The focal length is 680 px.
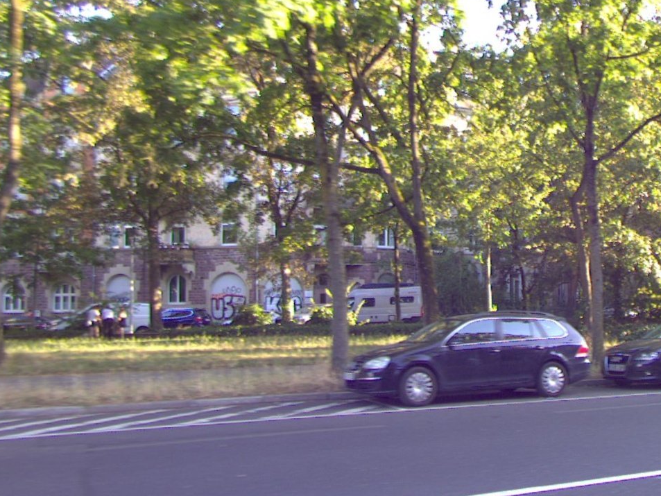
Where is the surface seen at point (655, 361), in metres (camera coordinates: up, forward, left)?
(-2.08, 12.15, -6.21)

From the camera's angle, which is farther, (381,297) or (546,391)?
(381,297)

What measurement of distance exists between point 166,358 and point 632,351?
9.90 metres

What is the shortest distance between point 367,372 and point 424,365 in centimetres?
92

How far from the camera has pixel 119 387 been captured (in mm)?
11854

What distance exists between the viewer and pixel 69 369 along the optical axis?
1443 cm

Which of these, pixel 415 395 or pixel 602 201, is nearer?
pixel 415 395

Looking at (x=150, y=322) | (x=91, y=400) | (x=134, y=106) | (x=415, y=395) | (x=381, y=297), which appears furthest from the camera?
(x=381, y=297)

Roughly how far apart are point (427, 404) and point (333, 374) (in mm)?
2902

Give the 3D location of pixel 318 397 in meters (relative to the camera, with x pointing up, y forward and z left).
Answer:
(-2.35, 11.33, 0.18)

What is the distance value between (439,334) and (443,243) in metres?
30.1

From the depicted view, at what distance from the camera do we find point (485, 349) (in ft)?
36.3

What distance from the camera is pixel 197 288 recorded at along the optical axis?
46.4 metres

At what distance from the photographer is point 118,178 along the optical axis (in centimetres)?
2013

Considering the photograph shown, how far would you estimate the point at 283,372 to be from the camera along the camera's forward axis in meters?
12.7

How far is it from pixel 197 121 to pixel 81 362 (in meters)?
8.28

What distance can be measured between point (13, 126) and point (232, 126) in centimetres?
815

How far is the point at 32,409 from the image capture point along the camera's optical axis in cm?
1061

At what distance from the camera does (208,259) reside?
46251mm

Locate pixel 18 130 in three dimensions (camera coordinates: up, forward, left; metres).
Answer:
(2.41, 16.54, 6.57)

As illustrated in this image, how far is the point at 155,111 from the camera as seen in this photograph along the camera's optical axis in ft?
65.0

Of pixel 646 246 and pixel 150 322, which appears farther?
pixel 150 322

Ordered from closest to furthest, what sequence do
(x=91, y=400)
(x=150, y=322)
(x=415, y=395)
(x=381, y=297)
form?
(x=415, y=395) < (x=91, y=400) < (x=150, y=322) < (x=381, y=297)
